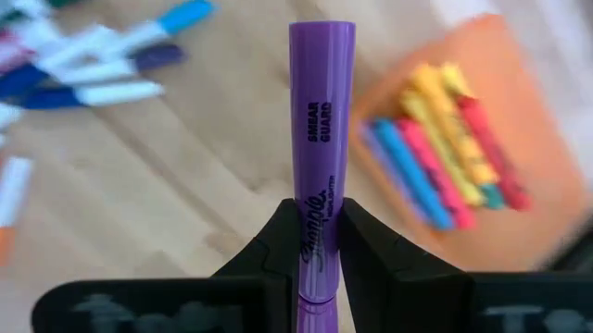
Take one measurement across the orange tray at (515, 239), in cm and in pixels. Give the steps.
Real size ≈ 18.4 cm
Edge pixels: (392, 207), (549, 117)
Apparent size = sqrt((549 - 392)^2 + (207 - 117)^2) = 181 px
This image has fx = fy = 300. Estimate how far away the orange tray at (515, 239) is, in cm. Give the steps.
Distance from the camera = focal length * real size / apparent size = 300 * 18.4 / 181 = 30.5 cm
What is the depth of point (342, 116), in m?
0.086
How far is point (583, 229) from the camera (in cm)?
32.9
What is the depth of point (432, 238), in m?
0.302
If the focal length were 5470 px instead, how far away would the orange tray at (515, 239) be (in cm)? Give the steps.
Distance from the camera = focal length * real size / apparent size = 5470 * 18.4 / 181 = 556.1 cm
